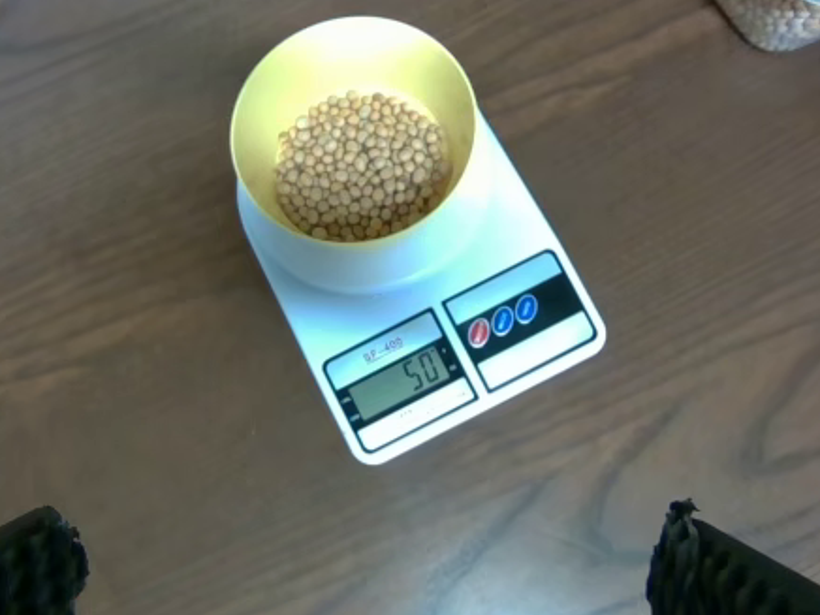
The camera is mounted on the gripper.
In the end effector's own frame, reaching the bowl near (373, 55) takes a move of 1 millimetre to the right, 65 millimetres up and 276 millimetres forward.
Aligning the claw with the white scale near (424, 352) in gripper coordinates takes 29 millimetres right and 80 millimetres down.
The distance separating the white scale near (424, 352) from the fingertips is 237 millimetres.
